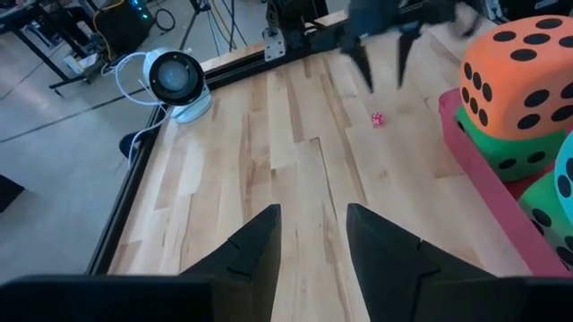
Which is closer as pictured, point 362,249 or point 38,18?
point 362,249

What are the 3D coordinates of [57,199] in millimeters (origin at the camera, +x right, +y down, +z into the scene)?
(-1874, 288, 2324)

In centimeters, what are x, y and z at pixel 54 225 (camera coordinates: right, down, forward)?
(-172.7, 45.8, 210.9)

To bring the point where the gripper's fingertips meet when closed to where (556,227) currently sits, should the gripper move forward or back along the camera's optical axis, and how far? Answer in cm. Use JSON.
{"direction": "forward", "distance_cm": 10.9}

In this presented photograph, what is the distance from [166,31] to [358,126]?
452.0 cm

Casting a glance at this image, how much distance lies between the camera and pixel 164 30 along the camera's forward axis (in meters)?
4.183

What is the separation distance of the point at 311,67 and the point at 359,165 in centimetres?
31.1

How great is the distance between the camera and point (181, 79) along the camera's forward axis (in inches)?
23.25

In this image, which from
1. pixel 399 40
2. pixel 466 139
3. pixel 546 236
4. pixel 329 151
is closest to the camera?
pixel 546 236

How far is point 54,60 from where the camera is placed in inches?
153.74

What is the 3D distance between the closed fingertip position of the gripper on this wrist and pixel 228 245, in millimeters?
45

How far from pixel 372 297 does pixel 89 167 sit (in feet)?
9.751

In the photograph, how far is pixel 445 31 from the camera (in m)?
0.560

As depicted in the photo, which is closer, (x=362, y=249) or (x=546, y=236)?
(x=362, y=249)

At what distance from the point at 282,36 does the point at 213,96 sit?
219mm

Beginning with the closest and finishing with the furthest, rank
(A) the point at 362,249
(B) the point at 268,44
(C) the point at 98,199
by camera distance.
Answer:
(A) the point at 362,249, (B) the point at 268,44, (C) the point at 98,199

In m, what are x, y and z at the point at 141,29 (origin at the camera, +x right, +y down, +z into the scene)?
(-2.078, -1.879, 4.035)

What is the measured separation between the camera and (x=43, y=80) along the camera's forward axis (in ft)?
14.343

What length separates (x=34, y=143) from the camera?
3.204 meters

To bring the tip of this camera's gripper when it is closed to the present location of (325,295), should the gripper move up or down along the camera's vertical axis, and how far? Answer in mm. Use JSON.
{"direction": "down", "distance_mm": 125}

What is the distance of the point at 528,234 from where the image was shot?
0.249 m

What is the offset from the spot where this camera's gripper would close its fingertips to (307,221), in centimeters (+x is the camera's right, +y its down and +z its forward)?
(1.4, 5.8, 27.5)

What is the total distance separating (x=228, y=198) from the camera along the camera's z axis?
45.9 cm

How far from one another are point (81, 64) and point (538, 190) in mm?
4732

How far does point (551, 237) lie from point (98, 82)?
4.648m

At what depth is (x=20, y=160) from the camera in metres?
3.024

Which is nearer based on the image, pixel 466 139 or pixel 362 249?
pixel 362 249
